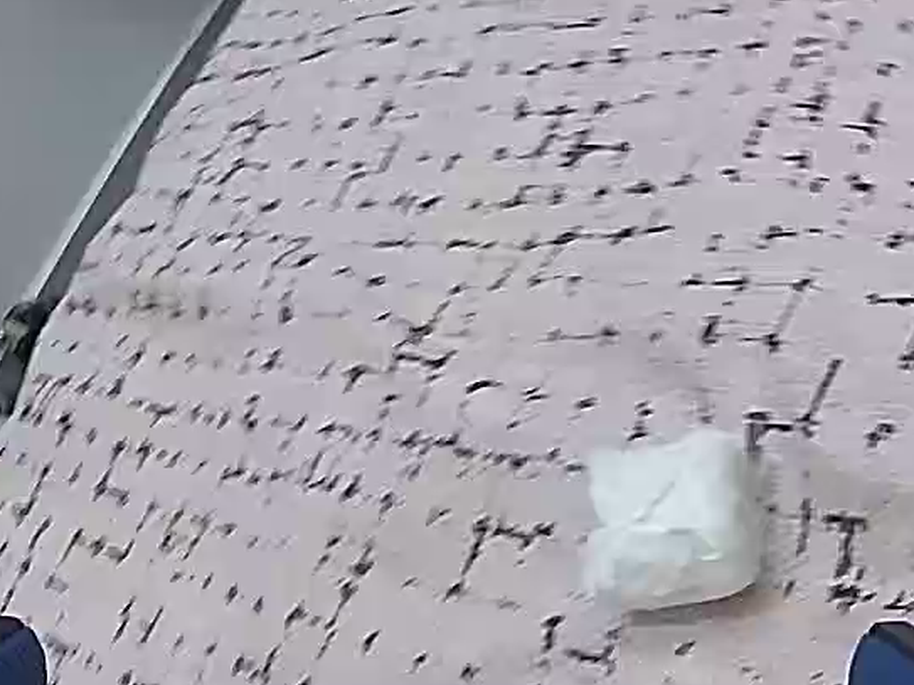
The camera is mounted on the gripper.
Prompt: Rotating the image by a half turn, which half holds the white soft wad, left or right?
Response: left

Prompt: The white soft wad sits toward which compass direction, west or east, if this photo was taken with the camera level and looking south?
Response: west

